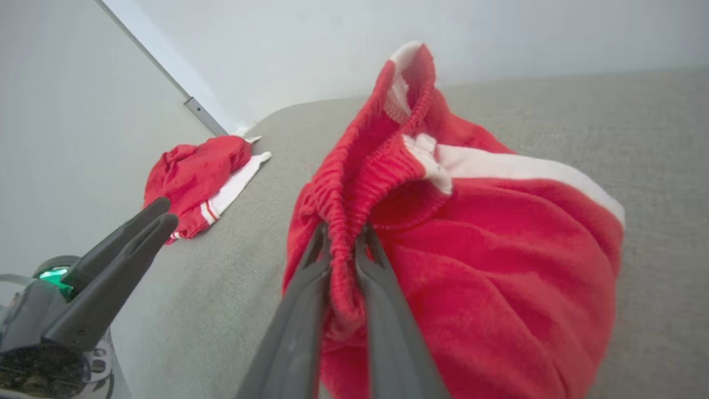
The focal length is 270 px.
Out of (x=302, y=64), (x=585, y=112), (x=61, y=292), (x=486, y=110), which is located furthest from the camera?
(x=302, y=64)

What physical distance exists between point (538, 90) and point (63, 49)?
1.12 m

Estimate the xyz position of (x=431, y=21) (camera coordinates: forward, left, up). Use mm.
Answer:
(417, -122, 277)

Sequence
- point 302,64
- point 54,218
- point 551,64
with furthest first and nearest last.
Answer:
point 54,218, point 302,64, point 551,64

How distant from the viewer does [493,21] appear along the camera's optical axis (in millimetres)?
373

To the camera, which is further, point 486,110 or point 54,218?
point 54,218

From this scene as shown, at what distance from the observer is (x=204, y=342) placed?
0.23 m

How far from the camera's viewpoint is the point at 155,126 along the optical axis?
0.92m

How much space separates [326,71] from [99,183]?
2.650ft

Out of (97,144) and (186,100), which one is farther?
(186,100)

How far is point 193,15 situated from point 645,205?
3.107ft

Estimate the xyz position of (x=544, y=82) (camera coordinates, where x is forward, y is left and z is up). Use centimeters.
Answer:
(23.4, -16.9, 10.3)

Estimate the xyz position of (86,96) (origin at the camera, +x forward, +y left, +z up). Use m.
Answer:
(0.761, 0.788, 0.300)

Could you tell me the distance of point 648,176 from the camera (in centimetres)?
14.6

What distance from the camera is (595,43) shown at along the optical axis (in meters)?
0.33

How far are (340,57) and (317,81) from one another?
0.11m

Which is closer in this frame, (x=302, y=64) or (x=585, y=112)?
(x=585, y=112)

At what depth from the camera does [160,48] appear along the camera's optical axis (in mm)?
882

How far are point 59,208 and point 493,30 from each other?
1.17 meters

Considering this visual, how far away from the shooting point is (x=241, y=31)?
0.66 metres

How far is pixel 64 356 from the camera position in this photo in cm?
14.5

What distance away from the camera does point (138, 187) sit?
909mm

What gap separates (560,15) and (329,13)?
1.210 feet
